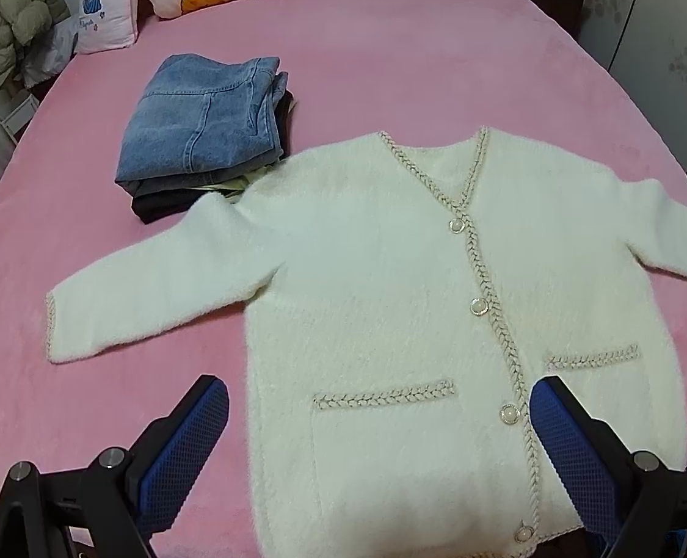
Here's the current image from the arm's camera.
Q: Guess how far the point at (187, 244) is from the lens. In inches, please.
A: Roughly 19.6 in.
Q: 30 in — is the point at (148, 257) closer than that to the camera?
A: Yep.
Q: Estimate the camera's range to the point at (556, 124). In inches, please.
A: Somewhere near 23.0 in.
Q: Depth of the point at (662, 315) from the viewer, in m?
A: Roughly 0.375 m.
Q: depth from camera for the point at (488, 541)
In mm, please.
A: Maybe 295 mm.
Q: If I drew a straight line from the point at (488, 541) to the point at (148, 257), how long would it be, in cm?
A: 56.7 cm or so.
